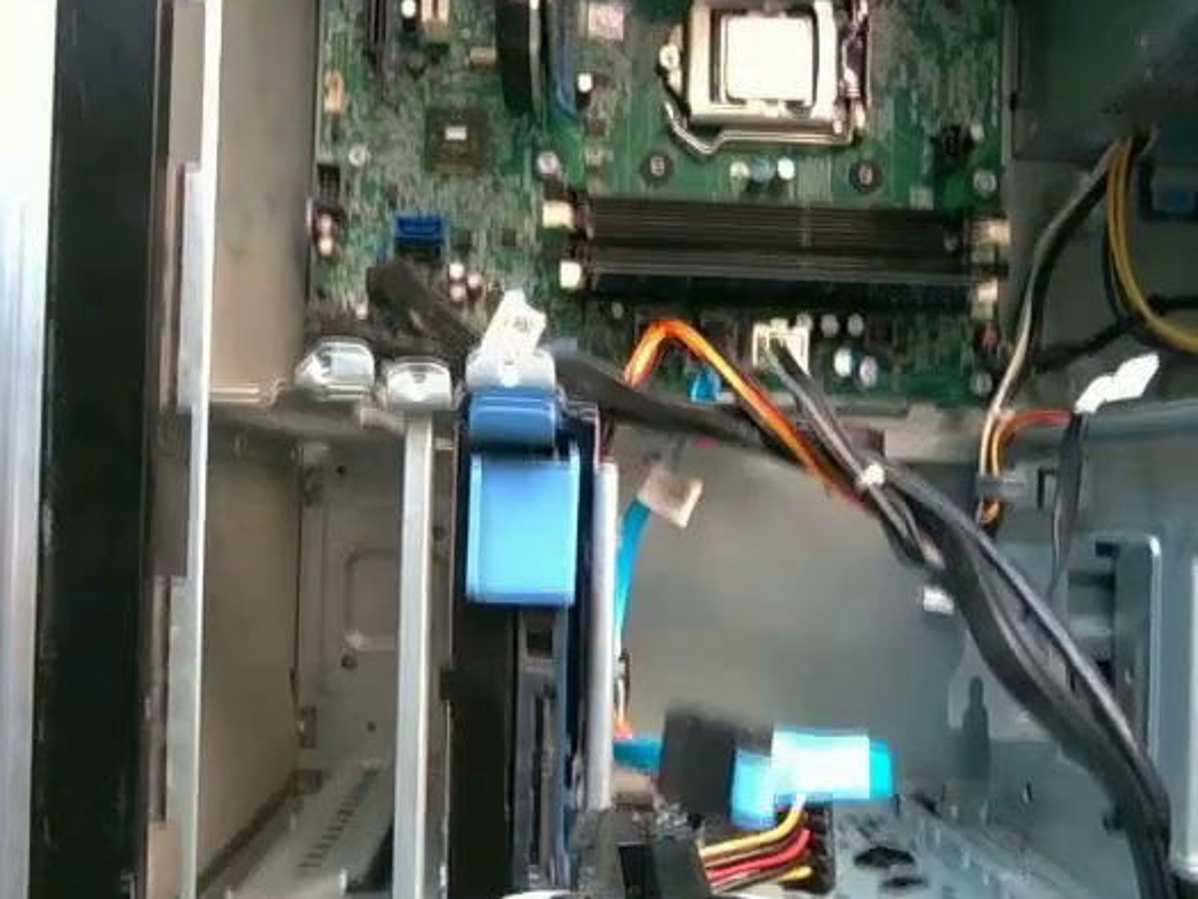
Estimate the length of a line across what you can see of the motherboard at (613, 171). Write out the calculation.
Actual span: about 24.4 cm
Edges: (316, 171), (1002, 171)
Apparent span = 1002 - 316 = 686 px
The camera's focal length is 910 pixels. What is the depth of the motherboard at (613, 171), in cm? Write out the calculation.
Depth = focal length * actual span / apparent span = 910 * 24.4 / 686 = 32.4 cm
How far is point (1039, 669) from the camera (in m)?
0.22
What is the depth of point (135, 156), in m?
0.16
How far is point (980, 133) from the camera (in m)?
0.31
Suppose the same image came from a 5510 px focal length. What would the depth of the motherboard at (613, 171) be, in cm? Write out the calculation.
Depth = focal length * actual span / apparent span = 5510 * 24.4 / 686 = 196.0 cm
